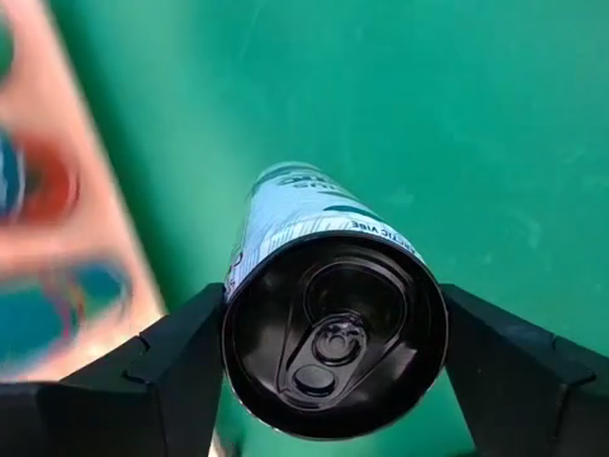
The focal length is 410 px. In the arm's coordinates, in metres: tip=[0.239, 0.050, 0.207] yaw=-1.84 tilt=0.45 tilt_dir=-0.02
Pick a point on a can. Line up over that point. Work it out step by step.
Can: at (335, 329)
Going straight down, the gripper lands at: (333, 304)
Offset right in the picture ≈ 0.001 m
Offset up in the picture ≈ -0.005 m
Picture right, in the arm's axes = (cos(yaw), sin(yaw)) = (cos(-1.84), sin(-1.84)) = (-0.266, -0.964)
Picture up, in the arm's axes = (-sin(yaw), cos(yaw)) = (0.964, -0.266)
Move = offset right × picture right + offset up × picture up = 0.001 × (-0.266, -0.964) + (-0.005) × (0.964, -0.266) = (-0.005, 0.000) m
Target = tip + move = (0.239, 0.050) + (-0.005, 0.000) = (0.234, 0.050) m
Distance to move = √((-0.005)² + 0.000²) = 0.005 m
Lined up to begin with (within 0.02 m)? 0.005 < 0.02, so yes
